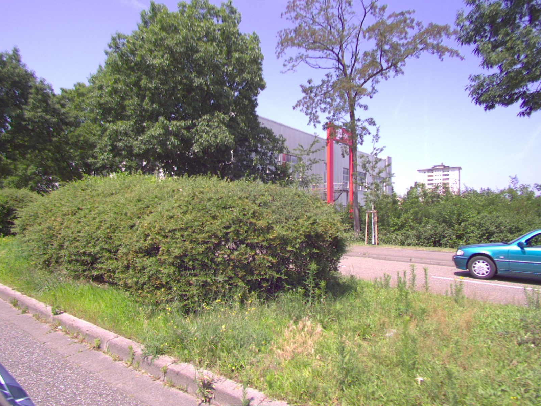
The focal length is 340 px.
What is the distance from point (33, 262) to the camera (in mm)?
6929

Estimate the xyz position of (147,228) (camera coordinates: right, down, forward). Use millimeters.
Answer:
(-1674, 331, 4555)

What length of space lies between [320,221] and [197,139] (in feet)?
56.2

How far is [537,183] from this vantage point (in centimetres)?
2377

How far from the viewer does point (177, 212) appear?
4.42 meters

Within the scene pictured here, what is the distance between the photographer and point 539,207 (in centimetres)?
2177

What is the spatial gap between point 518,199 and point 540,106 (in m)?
11.3

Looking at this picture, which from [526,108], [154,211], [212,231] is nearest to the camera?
[212,231]

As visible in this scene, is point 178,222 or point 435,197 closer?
point 178,222

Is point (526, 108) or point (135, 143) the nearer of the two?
point (526, 108)

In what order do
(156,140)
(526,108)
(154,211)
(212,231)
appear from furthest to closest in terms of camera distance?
(156,140) → (526,108) → (154,211) → (212,231)

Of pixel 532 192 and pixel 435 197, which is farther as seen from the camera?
pixel 435 197

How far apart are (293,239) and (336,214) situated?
740mm

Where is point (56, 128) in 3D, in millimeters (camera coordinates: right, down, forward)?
(-17424, -5879, 27015)

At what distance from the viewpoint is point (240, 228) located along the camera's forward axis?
413 cm

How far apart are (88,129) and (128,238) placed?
103ft

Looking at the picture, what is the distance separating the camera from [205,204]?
4.43 metres

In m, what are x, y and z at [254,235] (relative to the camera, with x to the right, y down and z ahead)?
(-0.21, 0.39, 4.21)

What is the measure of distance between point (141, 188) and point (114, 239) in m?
1.53

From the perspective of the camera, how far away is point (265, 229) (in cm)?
434

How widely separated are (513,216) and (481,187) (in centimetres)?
1926

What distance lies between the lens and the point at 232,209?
4.38m

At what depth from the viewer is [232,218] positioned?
4173mm
